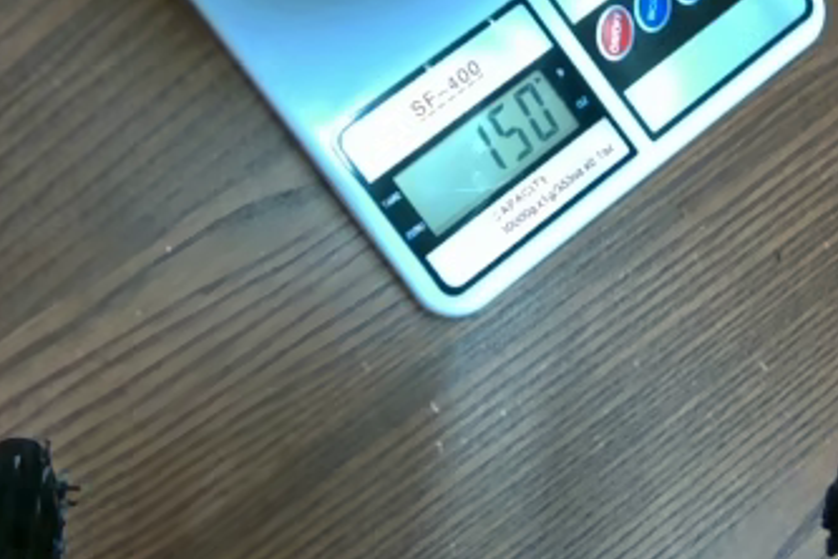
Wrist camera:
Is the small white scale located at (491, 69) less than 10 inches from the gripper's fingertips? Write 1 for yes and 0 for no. 1
